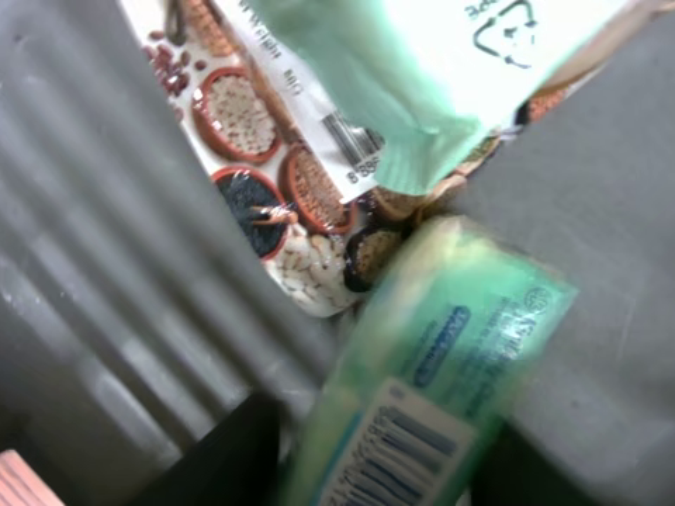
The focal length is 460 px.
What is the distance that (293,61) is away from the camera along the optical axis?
8.5cm

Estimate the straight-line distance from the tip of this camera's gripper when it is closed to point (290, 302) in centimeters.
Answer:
4.2

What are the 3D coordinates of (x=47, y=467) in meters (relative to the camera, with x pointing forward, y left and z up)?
(0.122, 0.075, -0.055)

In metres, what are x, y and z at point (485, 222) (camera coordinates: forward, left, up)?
(0.118, -0.039, 0.008)

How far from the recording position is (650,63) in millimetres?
111

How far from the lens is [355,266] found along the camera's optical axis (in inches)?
4.29

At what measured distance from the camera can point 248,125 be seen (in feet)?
0.339

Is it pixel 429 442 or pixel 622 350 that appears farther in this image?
pixel 622 350

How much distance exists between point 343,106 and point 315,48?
0.011 meters

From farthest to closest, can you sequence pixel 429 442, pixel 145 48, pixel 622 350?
pixel 622 350, pixel 145 48, pixel 429 442

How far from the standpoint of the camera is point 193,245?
0.424 ft

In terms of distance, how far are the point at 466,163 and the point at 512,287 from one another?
0.114ft

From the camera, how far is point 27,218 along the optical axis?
5.24 inches

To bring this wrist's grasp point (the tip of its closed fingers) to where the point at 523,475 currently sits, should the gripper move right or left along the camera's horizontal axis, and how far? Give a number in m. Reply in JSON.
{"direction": "right", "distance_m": 0.020}

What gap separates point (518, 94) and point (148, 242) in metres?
0.105

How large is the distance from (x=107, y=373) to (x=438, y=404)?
0.340ft

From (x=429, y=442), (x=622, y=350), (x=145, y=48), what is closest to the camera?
(x=429, y=442)

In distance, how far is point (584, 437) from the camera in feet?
0.394

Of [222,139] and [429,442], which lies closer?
[429,442]

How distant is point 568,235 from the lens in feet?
0.382

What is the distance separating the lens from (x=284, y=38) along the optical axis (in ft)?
0.259

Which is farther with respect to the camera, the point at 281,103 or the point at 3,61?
the point at 3,61

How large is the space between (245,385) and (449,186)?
7.9 centimetres

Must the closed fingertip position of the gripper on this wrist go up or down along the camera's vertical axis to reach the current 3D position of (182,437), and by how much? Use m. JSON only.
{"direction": "down", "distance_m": 0.019}

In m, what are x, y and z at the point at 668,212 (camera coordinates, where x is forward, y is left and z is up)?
(0.113, -0.086, 0.010)

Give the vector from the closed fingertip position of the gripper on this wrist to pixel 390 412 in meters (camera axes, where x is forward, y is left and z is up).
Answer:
(-0.023, -0.003, 0.009)
